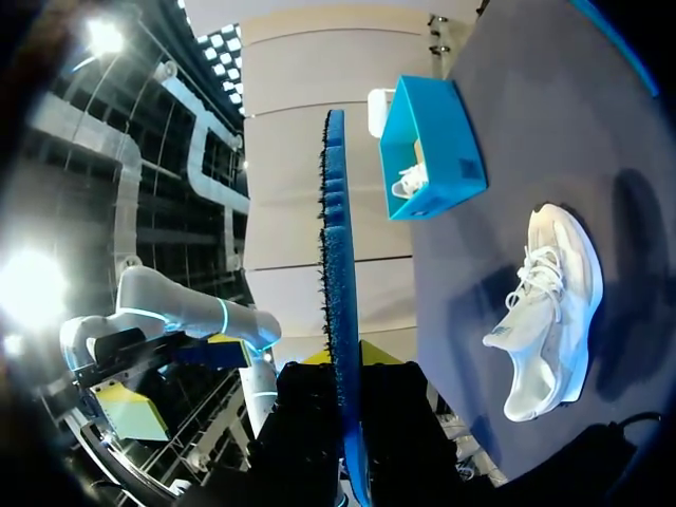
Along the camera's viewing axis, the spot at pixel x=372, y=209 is 1.82 m out.
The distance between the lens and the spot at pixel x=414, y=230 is 0.90 m.
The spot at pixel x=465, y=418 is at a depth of 0.47 m.
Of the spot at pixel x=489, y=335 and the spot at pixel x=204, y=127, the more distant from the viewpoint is the spot at pixel x=204, y=127.
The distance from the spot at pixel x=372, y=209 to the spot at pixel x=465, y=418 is 1.63 m.
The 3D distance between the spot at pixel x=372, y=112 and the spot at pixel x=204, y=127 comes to 5.30 m.
